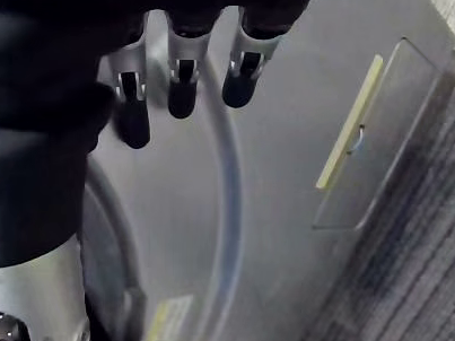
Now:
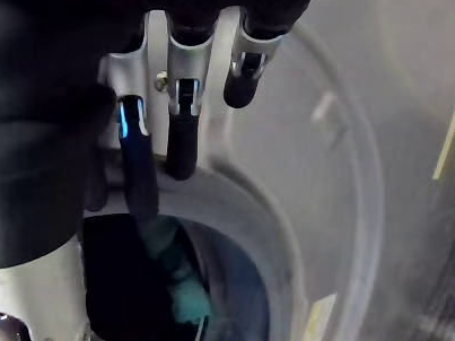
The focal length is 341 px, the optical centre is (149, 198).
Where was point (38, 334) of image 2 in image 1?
on the gripper
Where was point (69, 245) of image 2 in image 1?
on the gripper
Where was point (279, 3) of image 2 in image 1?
on the gripper
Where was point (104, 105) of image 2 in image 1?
on the gripper
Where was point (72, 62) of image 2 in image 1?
on the gripper
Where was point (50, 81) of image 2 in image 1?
on the gripper
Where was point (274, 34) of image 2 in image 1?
on the gripper
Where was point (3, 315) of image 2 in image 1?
on the gripper
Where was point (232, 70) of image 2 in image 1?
on the gripper
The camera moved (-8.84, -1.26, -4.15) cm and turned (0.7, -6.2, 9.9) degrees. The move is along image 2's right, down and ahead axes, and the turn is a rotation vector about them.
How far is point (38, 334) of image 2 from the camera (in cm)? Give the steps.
Same point in image 1: it moves with the camera, so can't triangulate
Depth by eye ≈ 7.9 cm
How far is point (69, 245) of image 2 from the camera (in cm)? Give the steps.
Same point in image 1: it moves with the camera, so can't triangulate
Depth by eye ≈ 7.3 cm
